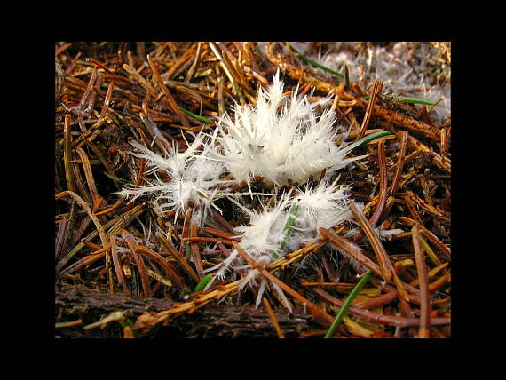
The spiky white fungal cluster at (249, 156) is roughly 5.6 cm across.
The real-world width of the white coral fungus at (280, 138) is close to 3.1 cm.
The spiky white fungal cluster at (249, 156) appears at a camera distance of 9.4 cm.
